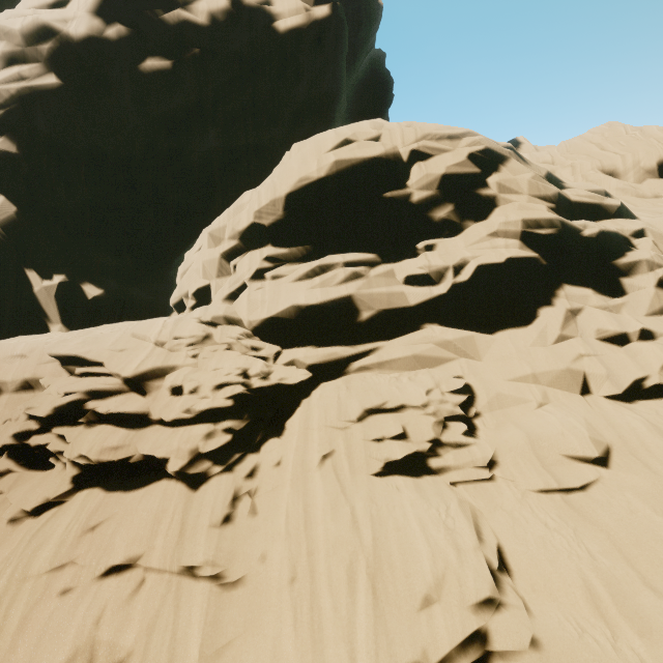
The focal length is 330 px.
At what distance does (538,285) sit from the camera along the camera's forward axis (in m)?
13.7

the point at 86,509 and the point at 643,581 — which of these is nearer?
the point at 643,581

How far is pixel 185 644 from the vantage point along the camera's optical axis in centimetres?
625

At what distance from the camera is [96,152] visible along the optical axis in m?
23.9

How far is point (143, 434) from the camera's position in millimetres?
9492

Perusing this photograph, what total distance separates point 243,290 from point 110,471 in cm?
837

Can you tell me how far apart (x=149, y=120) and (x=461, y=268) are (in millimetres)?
24937

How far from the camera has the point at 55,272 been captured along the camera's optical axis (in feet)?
65.2

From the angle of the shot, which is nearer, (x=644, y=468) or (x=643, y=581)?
(x=643, y=581)

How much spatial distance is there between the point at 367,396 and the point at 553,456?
18.5 feet

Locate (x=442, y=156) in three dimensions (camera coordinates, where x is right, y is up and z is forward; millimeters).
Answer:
(5031, 7886, 14977)

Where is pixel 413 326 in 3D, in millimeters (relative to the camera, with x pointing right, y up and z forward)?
(3397, 192, 13672)

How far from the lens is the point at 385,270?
14.1 m

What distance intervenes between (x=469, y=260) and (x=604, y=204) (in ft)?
27.5

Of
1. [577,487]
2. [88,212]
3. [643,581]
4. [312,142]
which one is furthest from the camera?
[88,212]

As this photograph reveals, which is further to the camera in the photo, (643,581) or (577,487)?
(577,487)

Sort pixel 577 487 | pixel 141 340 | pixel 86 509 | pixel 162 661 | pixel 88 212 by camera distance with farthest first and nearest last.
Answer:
pixel 88 212, pixel 141 340, pixel 577 487, pixel 86 509, pixel 162 661

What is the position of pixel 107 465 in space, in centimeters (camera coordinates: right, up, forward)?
(-611, -365, 903)

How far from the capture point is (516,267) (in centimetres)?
1353

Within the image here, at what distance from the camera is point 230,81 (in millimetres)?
24766

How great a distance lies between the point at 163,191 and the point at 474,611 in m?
29.9

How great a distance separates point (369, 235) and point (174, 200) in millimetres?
19132

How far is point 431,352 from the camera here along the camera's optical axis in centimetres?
1278
